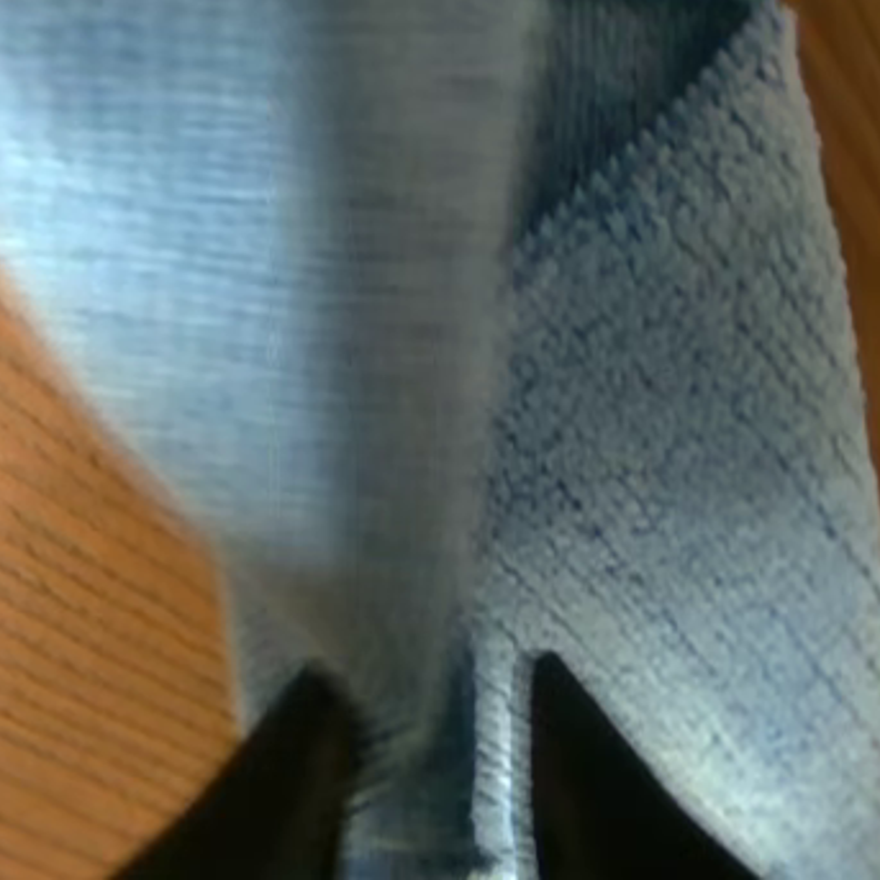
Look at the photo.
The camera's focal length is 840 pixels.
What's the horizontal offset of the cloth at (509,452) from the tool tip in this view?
Roughly 13 millimetres right for the cloth at (509,452).

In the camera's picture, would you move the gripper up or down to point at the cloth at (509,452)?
Head up to aim at the cloth at (509,452).

